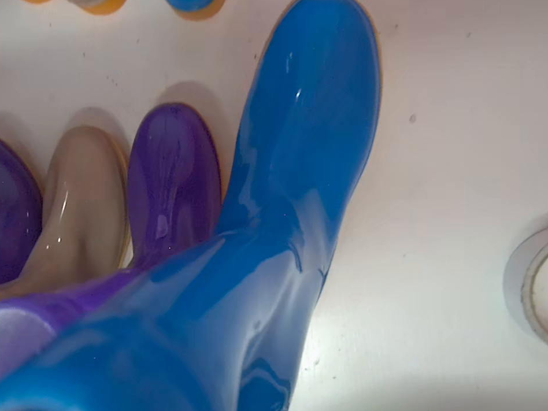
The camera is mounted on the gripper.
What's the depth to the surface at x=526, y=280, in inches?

~13.1 inches

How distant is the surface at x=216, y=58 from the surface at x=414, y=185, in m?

~0.203 metres

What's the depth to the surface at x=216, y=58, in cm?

~35.7 centimetres

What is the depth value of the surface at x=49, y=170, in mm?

~332 millimetres

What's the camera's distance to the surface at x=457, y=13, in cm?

~35.1 centimetres

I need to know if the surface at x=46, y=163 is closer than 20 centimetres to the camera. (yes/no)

no

